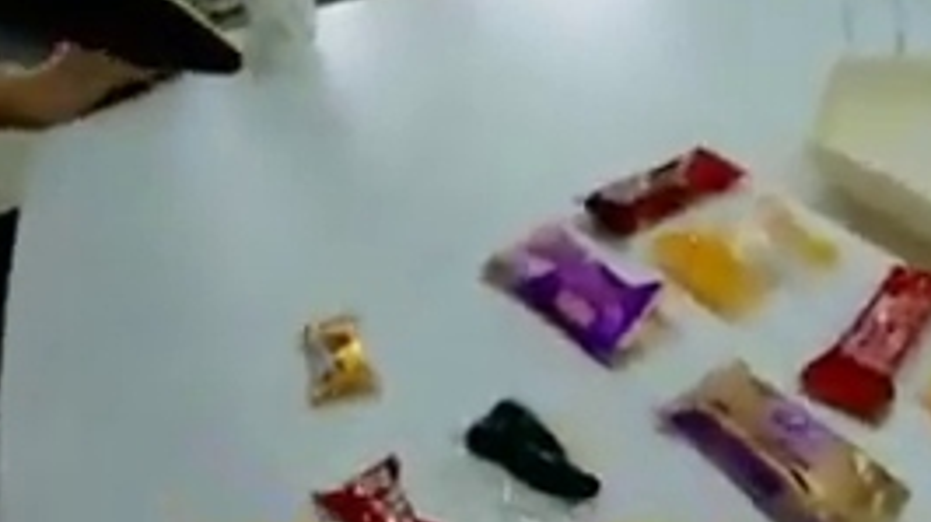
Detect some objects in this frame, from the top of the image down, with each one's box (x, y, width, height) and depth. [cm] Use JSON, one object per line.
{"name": "red wrapped candy", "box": [584, 147, 162, 91], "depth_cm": 34.9}
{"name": "gold wrapped candy", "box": [651, 196, 189, 123], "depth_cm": 29.5}
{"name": "purple gold snack packet", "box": [486, 228, 179, 136], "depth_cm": 30.4}
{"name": "gold wrapped candy", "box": [301, 315, 77, 91], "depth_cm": 27.8}
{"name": "black plastic object", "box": [466, 399, 136, 105], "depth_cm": 23.7}

